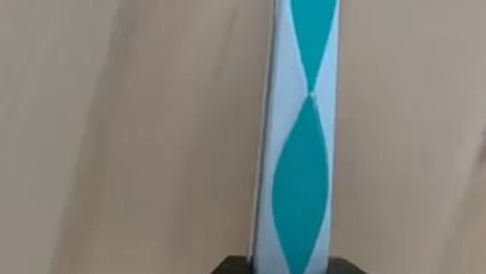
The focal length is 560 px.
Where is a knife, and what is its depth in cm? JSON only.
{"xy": [298, 95], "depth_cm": 9.5}
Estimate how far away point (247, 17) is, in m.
0.129
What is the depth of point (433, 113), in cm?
13.0
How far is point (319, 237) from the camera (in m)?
0.096
